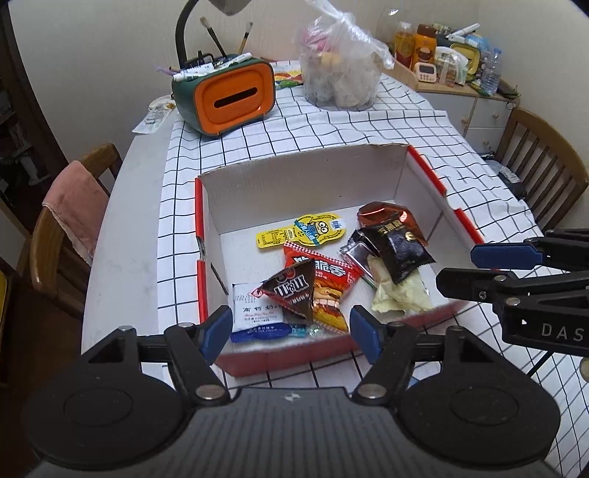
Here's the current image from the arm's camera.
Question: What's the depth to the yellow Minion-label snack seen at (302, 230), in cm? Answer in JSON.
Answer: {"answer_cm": 36.7}

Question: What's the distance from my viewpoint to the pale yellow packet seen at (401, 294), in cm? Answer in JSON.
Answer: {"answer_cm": 25.8}

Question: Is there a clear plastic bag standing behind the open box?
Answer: Yes, a tied one.

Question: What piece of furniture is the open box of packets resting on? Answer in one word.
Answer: Table

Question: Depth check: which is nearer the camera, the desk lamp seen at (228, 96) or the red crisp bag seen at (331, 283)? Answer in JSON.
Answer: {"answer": "red crisp bag"}

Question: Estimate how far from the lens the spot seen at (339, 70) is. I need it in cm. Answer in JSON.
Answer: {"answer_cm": 51.0}

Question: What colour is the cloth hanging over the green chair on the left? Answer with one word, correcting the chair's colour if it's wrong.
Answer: Brown

